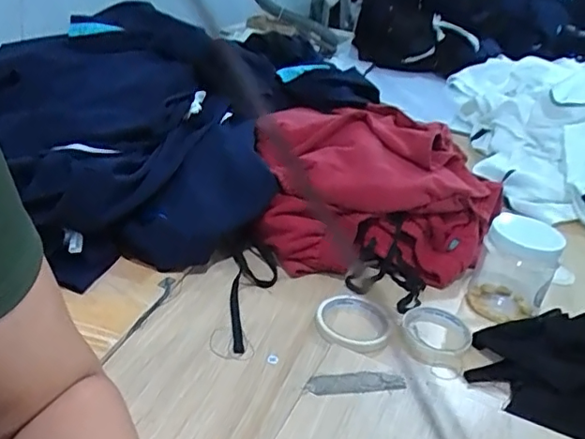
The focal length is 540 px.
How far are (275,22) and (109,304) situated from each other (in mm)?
1365

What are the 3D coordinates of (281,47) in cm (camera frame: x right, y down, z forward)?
(-2.0, -32.1, 99.9)

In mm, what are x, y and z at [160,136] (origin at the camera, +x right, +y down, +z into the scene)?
(-186, -117, 756)

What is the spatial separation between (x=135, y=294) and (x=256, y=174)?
0.756 ft

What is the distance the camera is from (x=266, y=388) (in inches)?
22.53

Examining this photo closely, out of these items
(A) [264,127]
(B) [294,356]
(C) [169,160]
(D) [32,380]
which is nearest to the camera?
(D) [32,380]

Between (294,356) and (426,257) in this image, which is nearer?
(294,356)

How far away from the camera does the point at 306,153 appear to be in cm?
80.1

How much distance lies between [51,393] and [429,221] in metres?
0.593

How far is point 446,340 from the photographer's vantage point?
0.673 meters

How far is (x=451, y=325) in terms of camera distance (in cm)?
69.8

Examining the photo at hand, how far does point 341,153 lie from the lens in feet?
2.577

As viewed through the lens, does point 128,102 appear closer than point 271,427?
No

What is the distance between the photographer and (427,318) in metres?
0.710

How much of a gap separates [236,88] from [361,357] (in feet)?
1.871

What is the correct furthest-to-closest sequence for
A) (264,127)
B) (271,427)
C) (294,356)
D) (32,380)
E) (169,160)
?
(264,127)
(169,160)
(294,356)
(271,427)
(32,380)

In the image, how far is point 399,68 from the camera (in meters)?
1.853

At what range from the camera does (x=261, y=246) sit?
0.771m

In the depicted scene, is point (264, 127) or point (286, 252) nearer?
point (286, 252)

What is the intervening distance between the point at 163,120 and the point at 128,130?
0.167 ft

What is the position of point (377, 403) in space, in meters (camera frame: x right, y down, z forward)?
(0.081, 0.177, 0.514)

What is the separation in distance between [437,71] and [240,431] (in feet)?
5.232

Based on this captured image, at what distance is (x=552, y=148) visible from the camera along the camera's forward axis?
1154 millimetres
